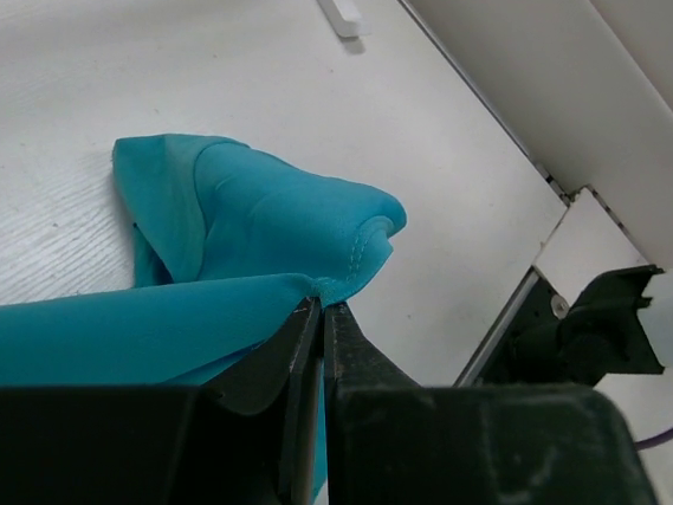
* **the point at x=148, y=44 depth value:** 39.7 cm
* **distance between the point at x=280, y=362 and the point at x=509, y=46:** 62.3 cm
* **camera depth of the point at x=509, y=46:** 59.3 cm
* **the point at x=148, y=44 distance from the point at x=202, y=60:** 4.6 cm
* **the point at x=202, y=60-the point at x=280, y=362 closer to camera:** The point at x=280, y=362
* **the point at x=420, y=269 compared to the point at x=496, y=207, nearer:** The point at x=420, y=269
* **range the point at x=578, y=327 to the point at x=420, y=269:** 14.8 cm
